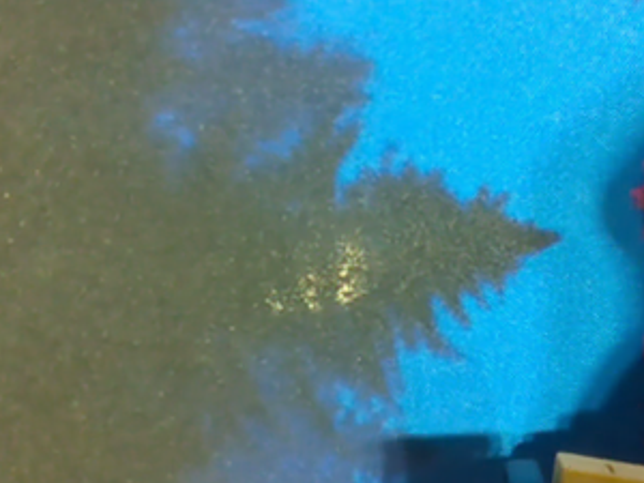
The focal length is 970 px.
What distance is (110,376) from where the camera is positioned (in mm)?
236

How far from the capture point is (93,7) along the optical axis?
0.771 feet

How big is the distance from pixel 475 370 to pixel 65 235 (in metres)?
0.101

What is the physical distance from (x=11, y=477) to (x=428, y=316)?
10.5 centimetres

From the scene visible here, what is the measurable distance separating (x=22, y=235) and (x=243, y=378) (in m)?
0.061

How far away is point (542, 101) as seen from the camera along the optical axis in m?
0.221

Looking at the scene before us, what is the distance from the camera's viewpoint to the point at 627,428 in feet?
0.722

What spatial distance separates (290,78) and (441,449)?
0.094m

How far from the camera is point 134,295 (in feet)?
0.770

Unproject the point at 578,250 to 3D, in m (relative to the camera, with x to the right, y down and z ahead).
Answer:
(0.060, 0.002, 0.221)

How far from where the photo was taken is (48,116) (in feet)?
0.777

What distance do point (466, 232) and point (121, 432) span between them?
94 millimetres

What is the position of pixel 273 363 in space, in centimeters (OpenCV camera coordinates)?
(-1.1, 2.9, 23.1)

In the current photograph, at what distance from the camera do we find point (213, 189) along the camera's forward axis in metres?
0.232

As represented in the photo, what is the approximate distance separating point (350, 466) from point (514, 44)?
10.6 cm

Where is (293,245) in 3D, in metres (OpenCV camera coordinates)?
(-0.007, 0.001, 0.230)

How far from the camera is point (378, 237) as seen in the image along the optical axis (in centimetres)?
22.7

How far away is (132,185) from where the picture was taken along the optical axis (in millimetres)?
235
